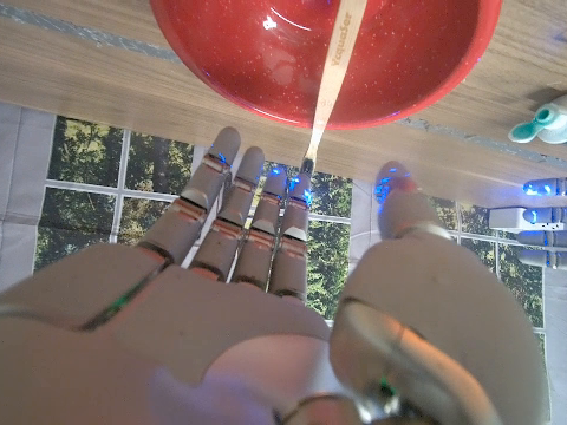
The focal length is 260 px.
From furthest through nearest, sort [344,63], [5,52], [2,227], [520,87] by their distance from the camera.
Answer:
[2,227] > [5,52] > [520,87] > [344,63]

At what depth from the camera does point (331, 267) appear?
1.784 ft

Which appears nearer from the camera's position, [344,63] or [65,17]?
[344,63]

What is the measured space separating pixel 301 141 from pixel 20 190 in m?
0.480

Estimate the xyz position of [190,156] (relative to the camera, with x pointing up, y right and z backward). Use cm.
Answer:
(9.8, -17.5, -51.3)

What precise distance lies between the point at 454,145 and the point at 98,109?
0.514 m

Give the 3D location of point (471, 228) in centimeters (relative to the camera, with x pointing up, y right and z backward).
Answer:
(-3.6, 45.4, -62.1)

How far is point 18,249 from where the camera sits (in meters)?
0.457

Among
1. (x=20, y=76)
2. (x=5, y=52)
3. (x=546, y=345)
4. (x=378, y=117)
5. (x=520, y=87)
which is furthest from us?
(x=546, y=345)

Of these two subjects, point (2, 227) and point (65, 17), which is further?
point (2, 227)

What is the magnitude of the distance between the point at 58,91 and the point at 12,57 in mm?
65

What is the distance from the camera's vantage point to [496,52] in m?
0.190

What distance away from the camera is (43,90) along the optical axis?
1.268ft

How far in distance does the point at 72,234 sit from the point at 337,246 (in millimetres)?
486

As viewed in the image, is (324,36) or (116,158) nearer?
(324,36)

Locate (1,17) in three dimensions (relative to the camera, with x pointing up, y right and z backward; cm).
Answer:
(16.0, -24.9, -25.0)

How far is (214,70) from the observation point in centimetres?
18.7

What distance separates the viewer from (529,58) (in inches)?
7.45

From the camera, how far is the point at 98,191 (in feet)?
1.587

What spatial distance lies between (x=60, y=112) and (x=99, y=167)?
0.310 ft

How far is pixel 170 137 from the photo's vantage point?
1.610 feet

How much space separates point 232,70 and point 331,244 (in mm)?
410

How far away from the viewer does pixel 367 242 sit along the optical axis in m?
0.562
